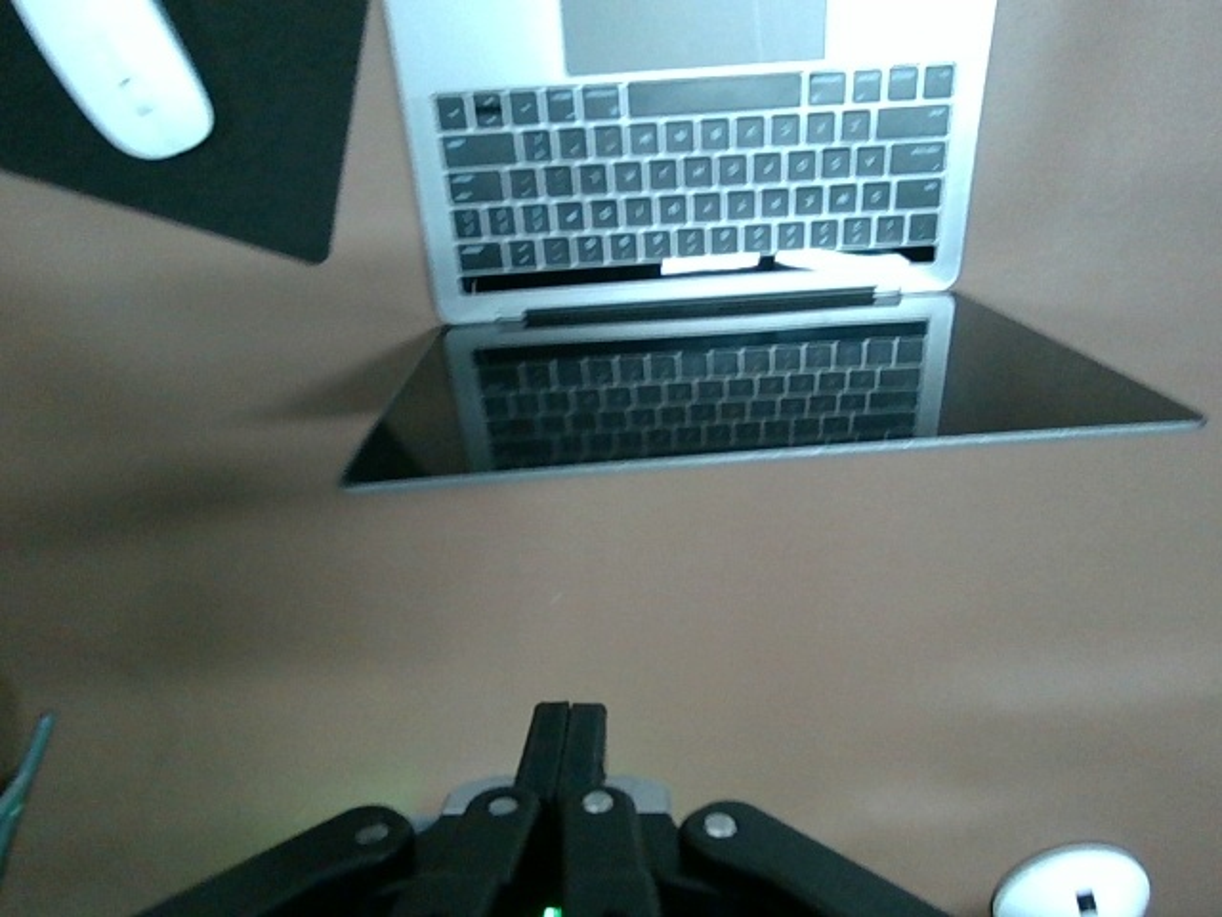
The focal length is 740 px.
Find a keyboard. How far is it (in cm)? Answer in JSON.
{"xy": [600, 176], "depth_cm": 39.7}
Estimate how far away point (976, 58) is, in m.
0.380
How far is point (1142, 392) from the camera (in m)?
0.278
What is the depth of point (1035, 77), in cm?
39.0
